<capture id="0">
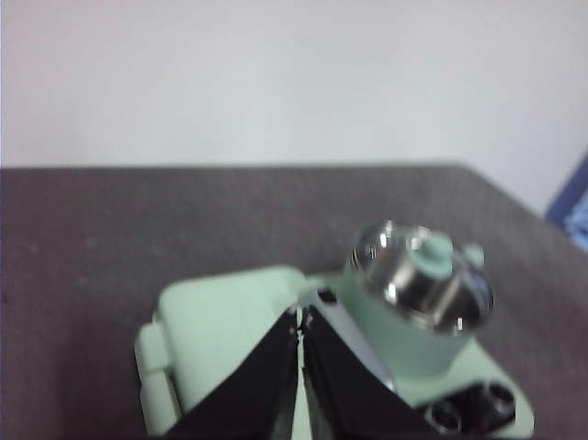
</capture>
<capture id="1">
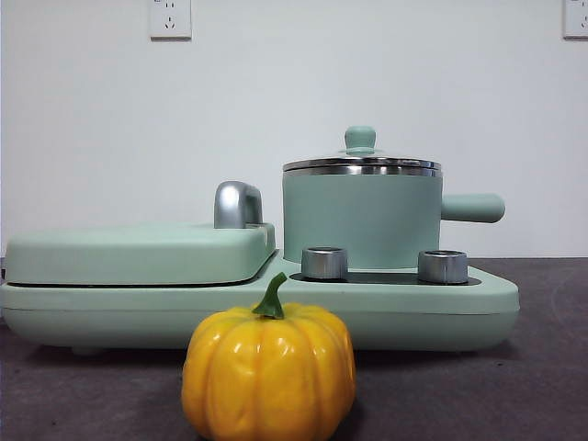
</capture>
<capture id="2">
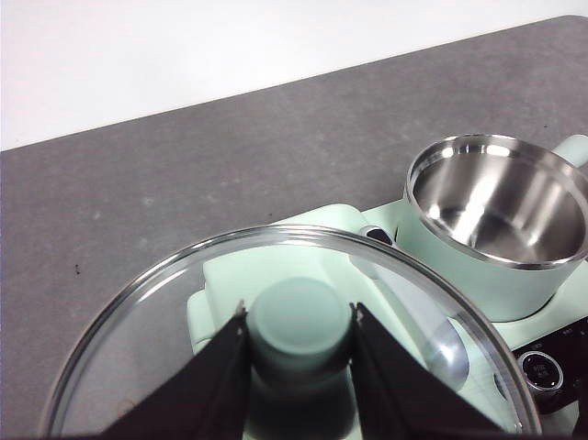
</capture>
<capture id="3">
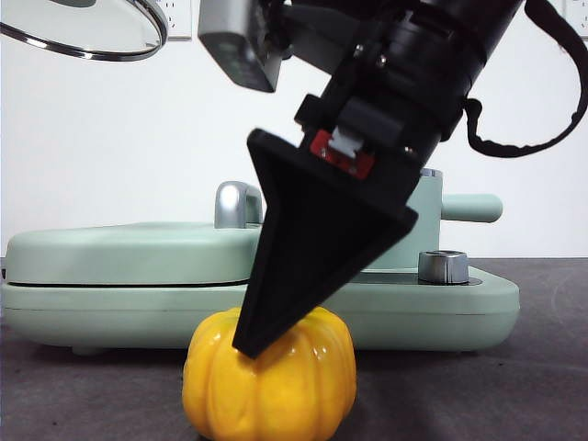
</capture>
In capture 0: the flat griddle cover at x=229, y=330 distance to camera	39.2 centimetres
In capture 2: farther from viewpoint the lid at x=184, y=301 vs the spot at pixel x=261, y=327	the lid at x=184, y=301
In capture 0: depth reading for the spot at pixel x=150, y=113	68.2 centimetres
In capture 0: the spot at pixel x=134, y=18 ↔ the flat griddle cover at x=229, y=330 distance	46.8 centimetres
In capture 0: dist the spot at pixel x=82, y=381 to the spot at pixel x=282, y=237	34.6 centimetres
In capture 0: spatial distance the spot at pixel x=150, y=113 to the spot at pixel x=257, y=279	38.4 centimetres
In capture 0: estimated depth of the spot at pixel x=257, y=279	45.5 centimetres
